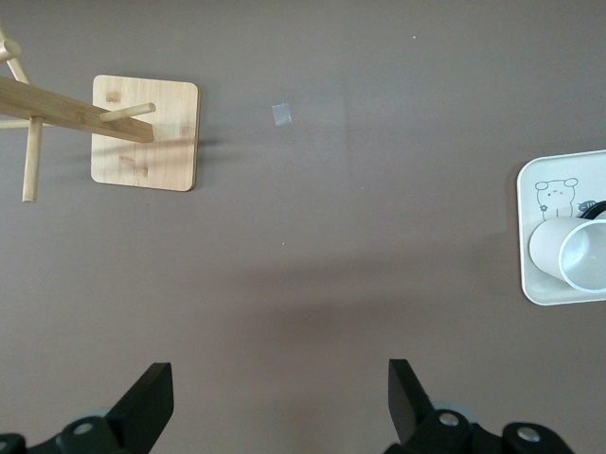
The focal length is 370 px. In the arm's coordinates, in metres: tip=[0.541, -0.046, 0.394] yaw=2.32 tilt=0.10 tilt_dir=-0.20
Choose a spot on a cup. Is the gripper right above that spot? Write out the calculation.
Cup: pixel (559, 257)
Where the gripper would land: (319, 233)
Offset right in the picture ≈ 0.305 m
Offset up in the picture ≈ -0.022 m
Picture right, in the arm's axes = (cos(yaw), sin(yaw)) = (cos(2.32), sin(2.32)) = (-0.681, 0.732)
Picture up, in the arm's axes = (-sin(yaw), cos(yaw)) = (-0.732, -0.681)
Move = offset right × picture right + offset up × picture up = 0.305 × (-0.681, 0.732) + (-0.022) × (-0.732, -0.681) = (-0.192, 0.238) m
New position = tip + move = (0.541, -0.046) + (-0.192, 0.238) = (0.349, 0.192) m
Distance to move = √((-0.192)² + 0.238²) = 0.306 m
Lined up (within 0.02 m)? 0.306 ≥ 0.02, so no
